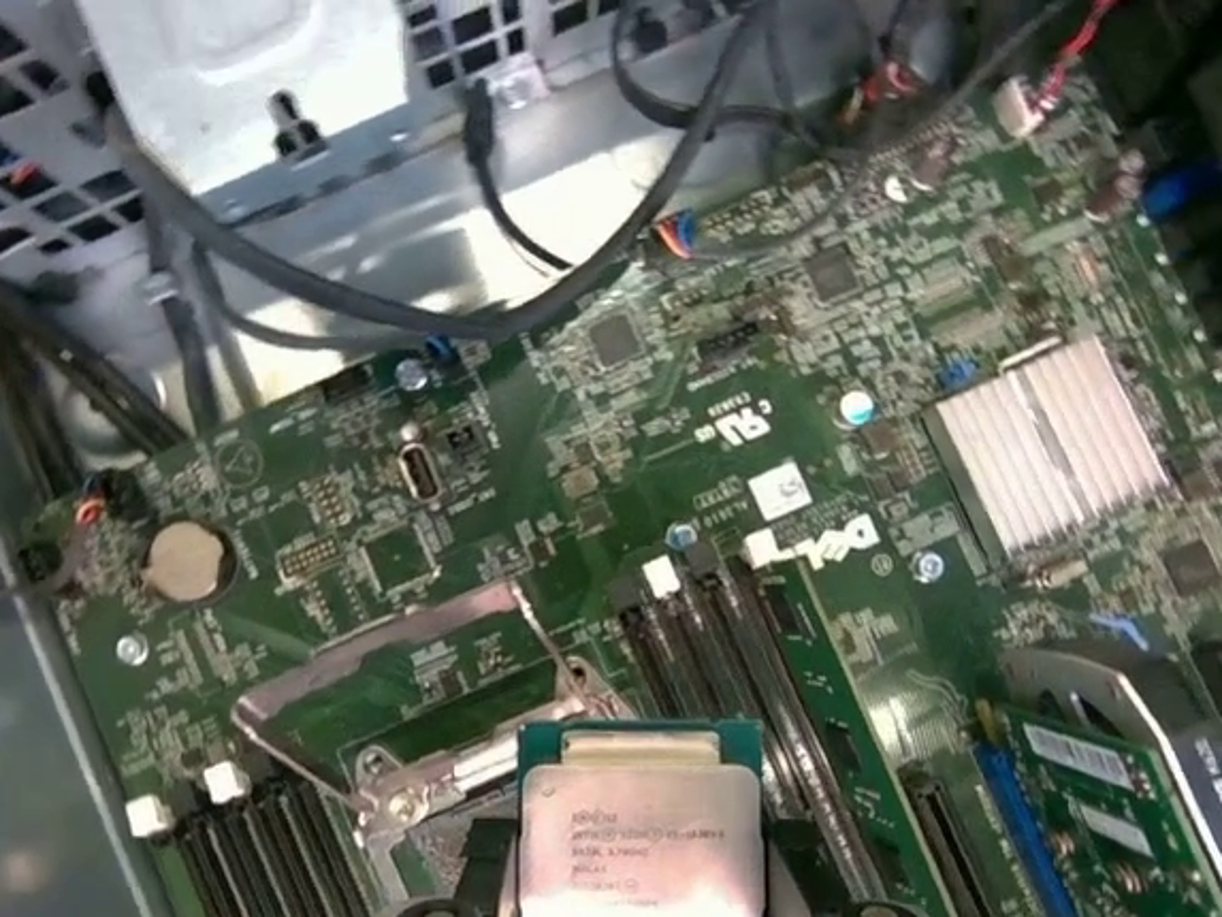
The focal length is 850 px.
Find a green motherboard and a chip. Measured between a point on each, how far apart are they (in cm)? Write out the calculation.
Green motherboard: at (692, 491), depth ≈ 21.6 cm
Chip: at (830, 267), depth ≈ 21.8 cm
Difference in the image plane ≈ 6.8 cm
Depth difference = 21.8 − 21.6 = 0.2 cm
Distance = √(difference in the image plane² + depth difference²) = √(6.8² + 0.2²) = 6.8 cm
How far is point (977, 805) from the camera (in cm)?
21.1
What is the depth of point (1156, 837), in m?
0.15
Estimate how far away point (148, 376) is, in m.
0.24
